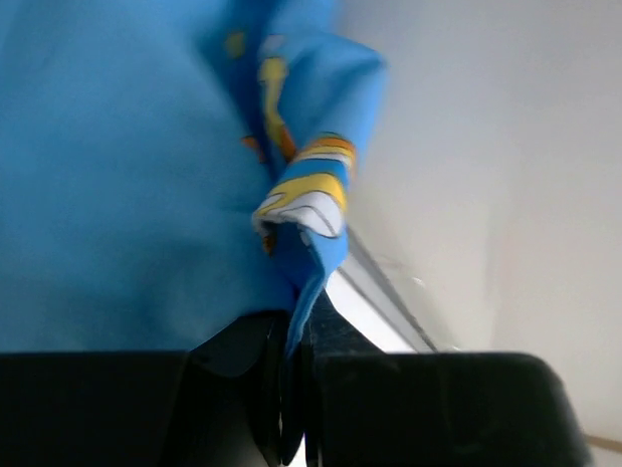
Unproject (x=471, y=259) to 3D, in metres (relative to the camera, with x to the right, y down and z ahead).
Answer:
(0.128, 0.021, 0.311)

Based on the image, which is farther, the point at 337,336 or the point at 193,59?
the point at 193,59

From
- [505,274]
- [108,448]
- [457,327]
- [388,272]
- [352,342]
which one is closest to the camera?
[108,448]

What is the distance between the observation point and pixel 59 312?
0.450 ft

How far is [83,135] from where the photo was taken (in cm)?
15.4

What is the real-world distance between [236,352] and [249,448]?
18 millimetres

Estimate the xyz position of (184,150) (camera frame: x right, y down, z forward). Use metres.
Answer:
(-0.055, -0.036, 0.171)

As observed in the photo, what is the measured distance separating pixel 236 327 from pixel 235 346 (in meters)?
0.013

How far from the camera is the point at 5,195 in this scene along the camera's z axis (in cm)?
13.3

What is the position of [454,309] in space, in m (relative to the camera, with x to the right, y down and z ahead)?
(0.153, 0.082, 0.416)

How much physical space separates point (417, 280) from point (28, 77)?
1.080ft

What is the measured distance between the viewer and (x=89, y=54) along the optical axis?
0.154 metres

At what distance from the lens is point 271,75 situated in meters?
0.175

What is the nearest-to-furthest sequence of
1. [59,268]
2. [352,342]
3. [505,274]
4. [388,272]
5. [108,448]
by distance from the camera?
[108,448]
[352,342]
[59,268]
[505,274]
[388,272]

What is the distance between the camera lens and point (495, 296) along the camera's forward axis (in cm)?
36.0

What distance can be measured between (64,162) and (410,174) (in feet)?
0.595

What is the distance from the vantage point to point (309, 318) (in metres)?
0.099

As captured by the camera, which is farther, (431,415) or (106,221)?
(106,221)

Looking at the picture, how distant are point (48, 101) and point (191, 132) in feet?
0.174

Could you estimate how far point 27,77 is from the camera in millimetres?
138

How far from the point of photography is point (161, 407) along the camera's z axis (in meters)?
0.032

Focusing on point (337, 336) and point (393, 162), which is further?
point (393, 162)

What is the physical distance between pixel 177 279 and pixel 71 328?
0.039 metres
